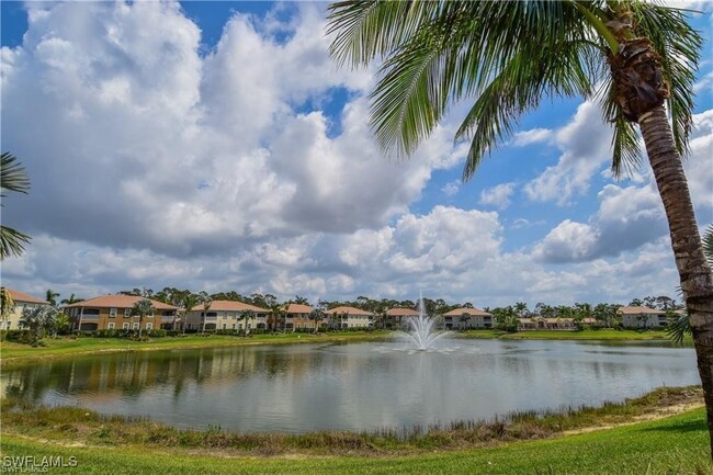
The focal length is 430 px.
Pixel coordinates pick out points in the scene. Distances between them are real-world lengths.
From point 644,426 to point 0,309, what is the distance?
61.7ft

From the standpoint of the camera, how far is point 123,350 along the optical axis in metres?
53.2

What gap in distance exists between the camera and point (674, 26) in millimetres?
5684

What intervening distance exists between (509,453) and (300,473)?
17.9ft

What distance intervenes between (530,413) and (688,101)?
16.8 metres

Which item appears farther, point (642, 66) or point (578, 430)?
point (578, 430)

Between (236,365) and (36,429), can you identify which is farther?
(236,365)

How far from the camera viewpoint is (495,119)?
250 inches

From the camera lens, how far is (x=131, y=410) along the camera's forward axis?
70.3 feet

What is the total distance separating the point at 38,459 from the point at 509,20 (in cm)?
1228

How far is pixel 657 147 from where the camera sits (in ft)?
12.9

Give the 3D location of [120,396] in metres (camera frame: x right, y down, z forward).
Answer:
(-13.75, 9.25, 25.20)

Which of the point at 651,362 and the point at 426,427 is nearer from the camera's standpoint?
the point at 426,427

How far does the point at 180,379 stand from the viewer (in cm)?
3209

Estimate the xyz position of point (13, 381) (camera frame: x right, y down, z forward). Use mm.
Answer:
(-23438, 9825, 29625)

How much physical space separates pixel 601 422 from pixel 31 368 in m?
42.5

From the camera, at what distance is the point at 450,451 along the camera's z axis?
13.5 m

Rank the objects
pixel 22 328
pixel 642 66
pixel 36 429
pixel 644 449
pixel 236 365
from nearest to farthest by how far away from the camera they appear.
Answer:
1. pixel 642 66
2. pixel 644 449
3. pixel 36 429
4. pixel 236 365
5. pixel 22 328

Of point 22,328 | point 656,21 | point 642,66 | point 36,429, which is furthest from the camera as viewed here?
point 22,328

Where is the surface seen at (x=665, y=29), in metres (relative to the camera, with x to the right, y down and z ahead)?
(4.06, -2.74, 5.69)

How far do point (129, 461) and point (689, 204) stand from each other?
1214cm

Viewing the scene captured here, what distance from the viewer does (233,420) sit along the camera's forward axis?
19281 millimetres

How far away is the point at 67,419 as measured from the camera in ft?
60.2
